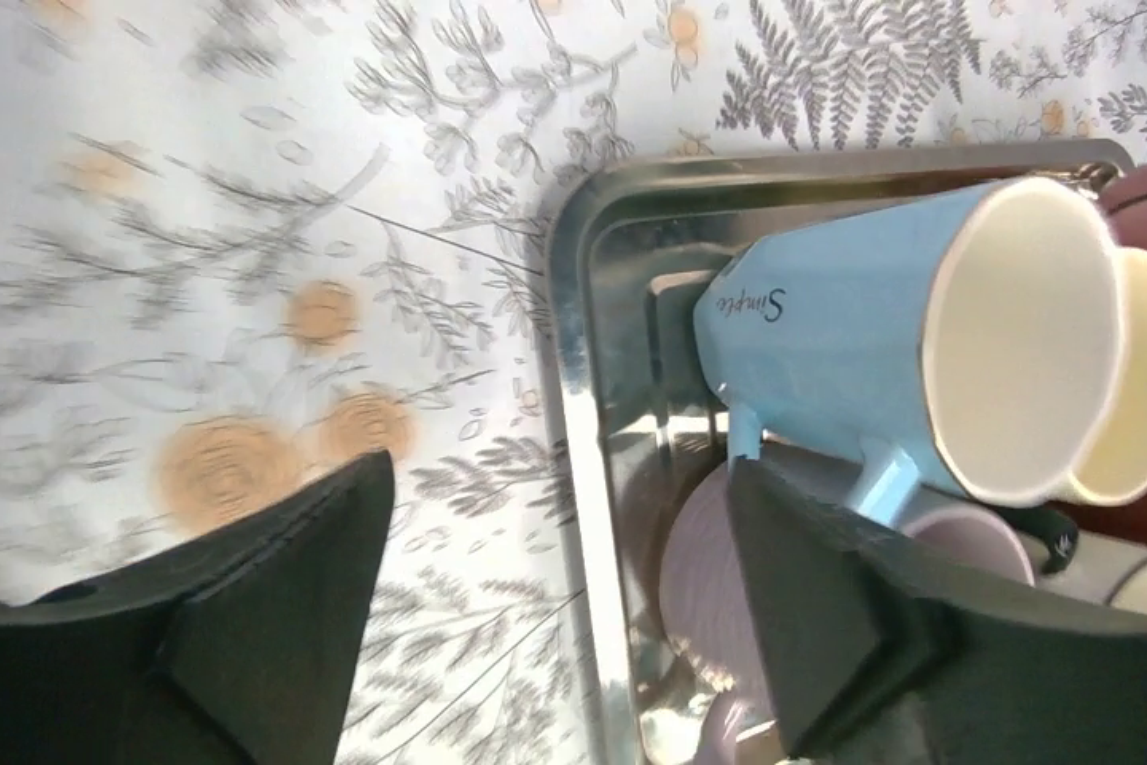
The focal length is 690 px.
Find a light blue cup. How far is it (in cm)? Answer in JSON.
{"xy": [910, 325], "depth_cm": 16.0}
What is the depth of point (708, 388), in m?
0.27
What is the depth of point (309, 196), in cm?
20.3
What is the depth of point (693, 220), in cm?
25.9
